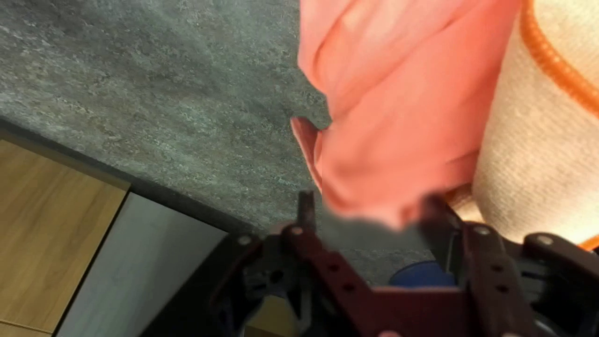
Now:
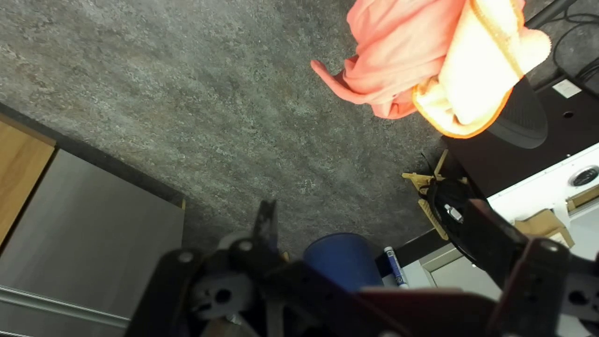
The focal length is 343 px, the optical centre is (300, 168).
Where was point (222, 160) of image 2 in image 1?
[286, 190]
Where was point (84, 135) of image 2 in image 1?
[153, 176]
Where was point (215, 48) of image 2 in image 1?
[262, 77]
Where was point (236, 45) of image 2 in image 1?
[283, 70]
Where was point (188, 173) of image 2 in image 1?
[253, 205]
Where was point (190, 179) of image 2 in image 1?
[256, 210]
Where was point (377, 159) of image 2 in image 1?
hidden
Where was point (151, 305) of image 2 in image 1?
on the gripper
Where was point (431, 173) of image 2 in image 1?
hidden
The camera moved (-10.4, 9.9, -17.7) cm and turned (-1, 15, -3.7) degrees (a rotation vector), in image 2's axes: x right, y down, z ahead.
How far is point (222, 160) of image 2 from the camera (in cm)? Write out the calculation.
Same point in image 1: (286, 190)
Lens distortion: small
With the camera's turn undone = (286, 190) rotated by (1, -15, 3.7) degrees = (192, 181)
Disparity in x = 192 - 222 = -30 px
Pixels from centre = 192 - 300 = -108 px
Depth = (focal length × move right - pixels from centre × move ahead) / disparity = (343 × (-10.4) - (-108) × (-17.7)) / (-30) = (-3567.2 - 1911.6) / (-30) = -5478.8 / (-30) = 182.6 cm
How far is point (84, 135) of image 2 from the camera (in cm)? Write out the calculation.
Same point in image 1: (153, 176)
Lens distortion: small
With the camera's turn undone = (153, 176) rotated by (1, -15, 3.7) degrees = (30, 156)
Disparity in x = 30 - 84 = -54 px
Pixels from centre = 30 - 300 = -270 px
Depth = (focal length × move right - pixels from centre × move ahead) / disparity = (343 × (-10.4) - (-270) × (-17.7)) / (-54) = (-3567.2 - 4779) / (-54) = -8346.2 / (-54) = 154.6 cm
